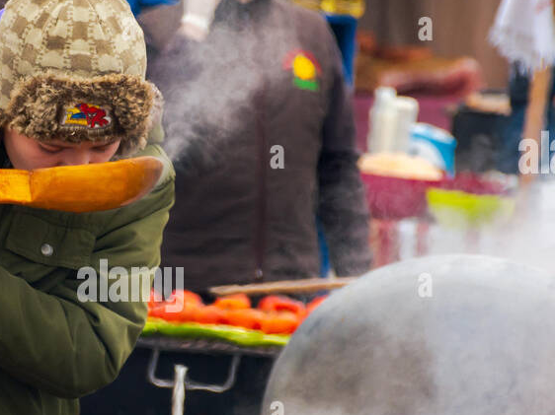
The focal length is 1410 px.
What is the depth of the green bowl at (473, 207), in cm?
519.9
